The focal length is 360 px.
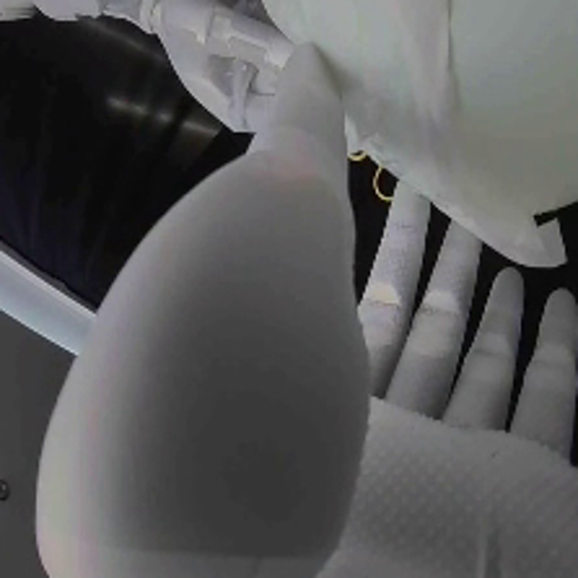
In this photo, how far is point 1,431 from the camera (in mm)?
1093

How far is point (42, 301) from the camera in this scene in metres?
1.437

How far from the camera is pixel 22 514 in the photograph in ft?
3.479

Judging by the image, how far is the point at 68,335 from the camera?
151.7cm

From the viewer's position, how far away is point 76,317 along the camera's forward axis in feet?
5.178

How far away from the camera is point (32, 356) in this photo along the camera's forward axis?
1.322 m

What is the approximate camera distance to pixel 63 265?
58.44 inches

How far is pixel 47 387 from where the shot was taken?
1.352 meters
